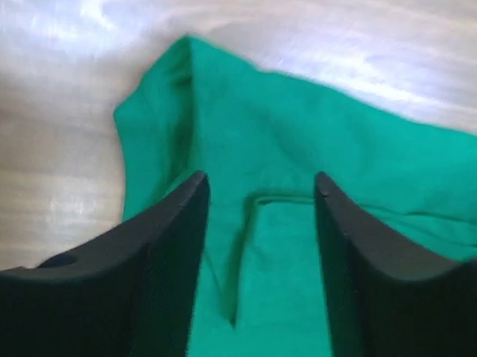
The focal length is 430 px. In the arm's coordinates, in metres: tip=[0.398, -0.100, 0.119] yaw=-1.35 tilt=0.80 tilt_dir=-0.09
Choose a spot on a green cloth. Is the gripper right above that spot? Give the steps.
Green cloth: at (466, 194)
Where the gripper would land: (220, 147)
Offset right in the image ≈ 0.168 m
Offset up in the image ≈ -0.043 m
Image right, in the arm's axes = (cos(yaw), sin(yaw)) = (cos(-1.35), sin(-1.35)) = (0.219, -0.976)
Image up, in the arm's axes = (-sin(yaw), cos(yaw)) = (0.976, 0.219)
Move = offset right * image right + offset up * image up = 0.168 * (0.219, -0.976) + (-0.043) * (0.976, 0.219) = (-0.005, -0.173) m
New position = tip + move = (0.398, -0.100) + (-0.005, -0.173) = (0.393, -0.273) m
Length of the move = sqrt((-0.005)^2 + (-0.173)^2) = 0.173 m
Lined up (within 0.02 m)? 0.173 >= 0.02, so no
